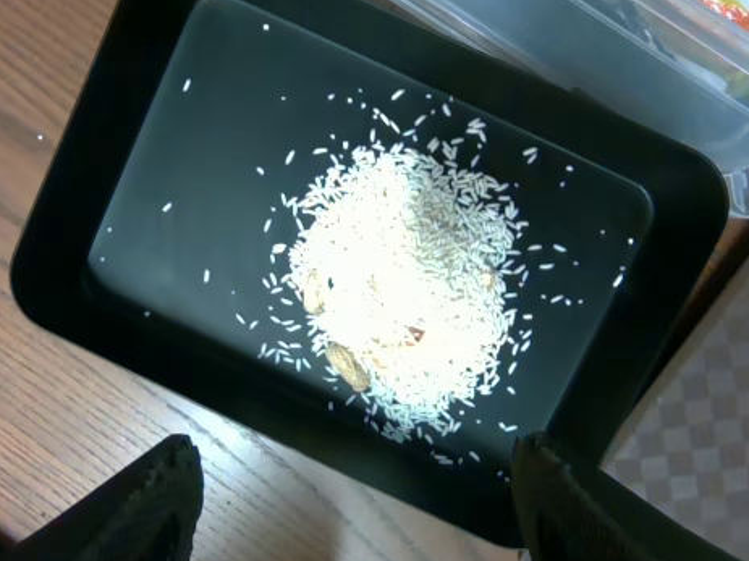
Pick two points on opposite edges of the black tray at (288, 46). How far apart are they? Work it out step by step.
True span: about 27.5 cm
Edge pixels: (78, 105), (649, 373)
Span in the image = sqrt((649 - 78)^2 + (373 - 105)^2) = 631 px
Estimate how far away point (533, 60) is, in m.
0.242
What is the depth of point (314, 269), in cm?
26.1
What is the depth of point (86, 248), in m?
0.266
